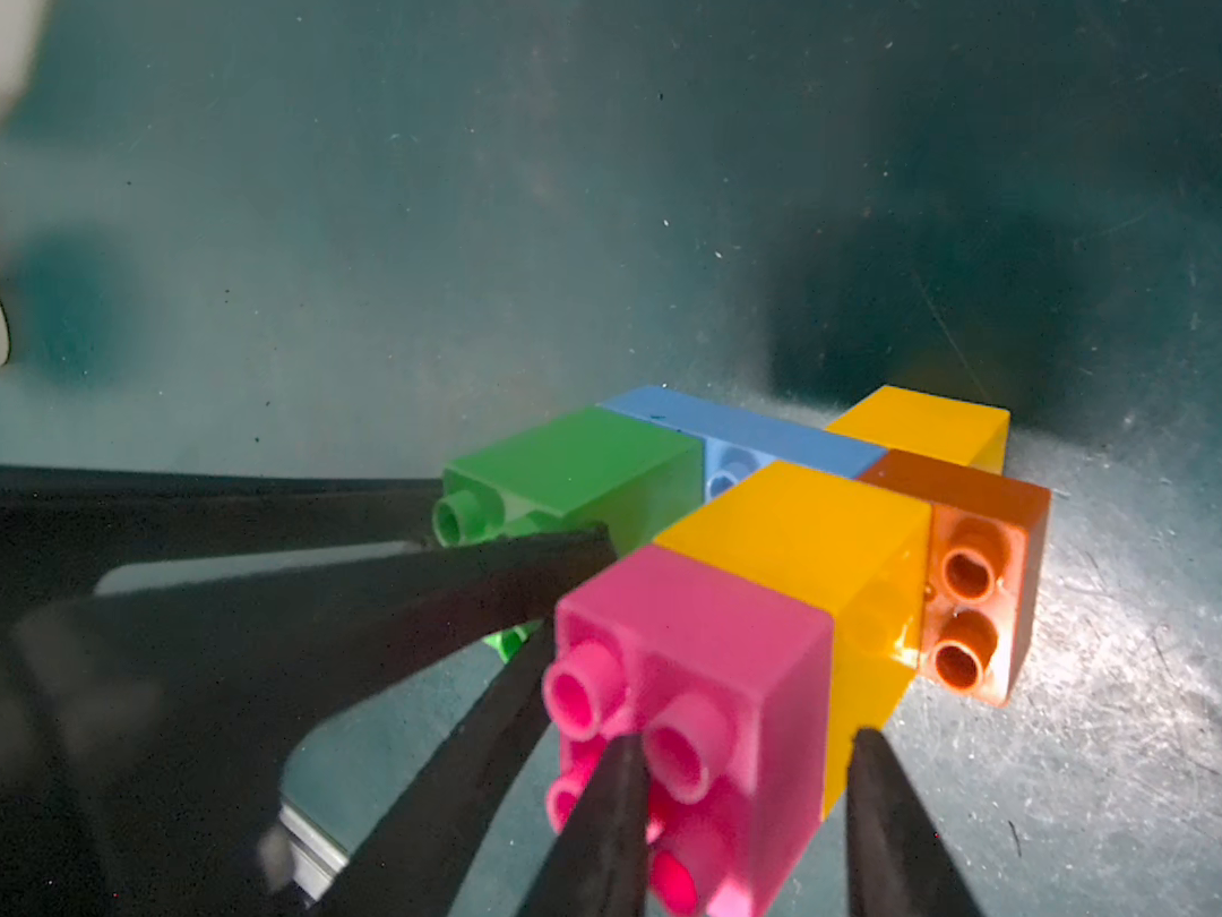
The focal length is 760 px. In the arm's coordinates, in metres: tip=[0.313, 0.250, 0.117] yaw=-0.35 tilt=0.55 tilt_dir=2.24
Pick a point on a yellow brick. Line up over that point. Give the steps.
Yellow brick: pixel (820, 537)
Where the gripper would land: (727, 785)
Gap right in the picture ≈ 0.003 m
Gap up in the picture ≈ 0.022 m
Picture right, in the arm's axes = (cos(yaw), sin(yaw)) = (cos(-0.35), sin(-0.35)) = (0.939, -0.343)
Picture up, in the arm's axes = (-sin(yaw), cos(yaw)) = (0.343, 0.939)
Move = gap right × picture right + gap up × picture up = 0.003 × (0.939, -0.343) + 0.022 × (0.343, 0.939) = (0.010, 0.020) m
Goal = tip + move = (0.313, 0.250) + (0.010, 0.020) = (0.323, 0.270) m
Length of the move = √(0.010² + 0.020²) = 0.022 m
Lined up before the move (within 0.02 m)? 0.022 ≥ 0.02, so no
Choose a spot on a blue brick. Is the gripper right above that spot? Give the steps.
Blue brick: pixel (746, 437)
Where the gripper would land: (727, 785)
Gap right in the picture ≈ -0.026 m (measured parallel to the ground, though from here the point appears right of the landing spot)
Gap up in the picture ≈ 0.024 m
Picture right, in the arm's axes = (cos(yaw), sin(yaw)) = (cos(-0.35), sin(-0.35)) = (0.939, -0.343)
Picture up, in the arm's axes = (-sin(yaw), cos(yaw)) = (0.343, 0.939)
Move = gap right × picture right + gap up × picture up = -0.026 × (0.939, -0.343) + 0.024 × (0.343, 0.939) = (-0.016, 0.031) m
Goal = tip + move = (0.313, 0.250) + (-0.016, 0.031) = (0.297, 0.281) m
Length of the move = √((-0.016)² + 0.031²) = 0.035 m
Lined up (within 0.02 m)? 0.035 ≥ 0.02, so no
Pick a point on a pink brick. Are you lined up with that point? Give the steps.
Pink brick: pixel (693, 654)
Where the gripper would land: (727, 785)
Gap right in the picture ≈ -0.001 m
Gap up in the picture ≈ 0.020 m
Picture right, in the arm's axes = (cos(yaw), sin(yaw)) = (cos(-0.35), sin(-0.35)) = (0.939, -0.343)
Picture up, in the arm's axes = (-sin(yaw), cos(yaw)) = (0.343, 0.939)
Move = gap right × picture right + gap up × picture up = -0.001 × (0.939, -0.343) + 0.020 × (0.343, 0.939) = (0.006, 0.019) m
Goal = tip + move = (0.313, 0.250) + (0.006, 0.019) = (0.319, 0.269) m
Length of the move = √(0.006² + 0.019²) = 0.01992 m
Lined up (within 0.02 m)? 0.01992 < 0.02, so yes
